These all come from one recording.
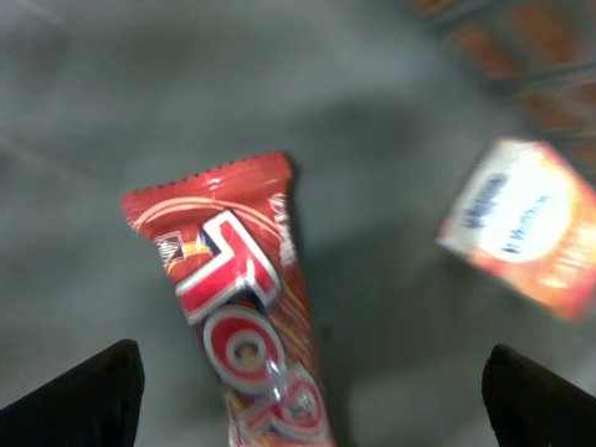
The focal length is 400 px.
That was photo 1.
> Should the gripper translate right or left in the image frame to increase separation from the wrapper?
left
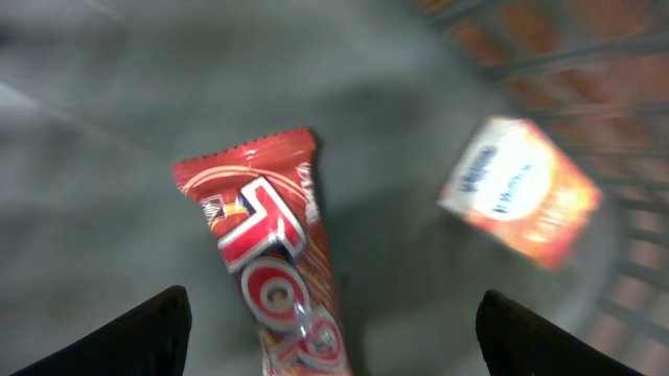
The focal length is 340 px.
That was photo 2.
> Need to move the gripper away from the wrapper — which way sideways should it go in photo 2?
left
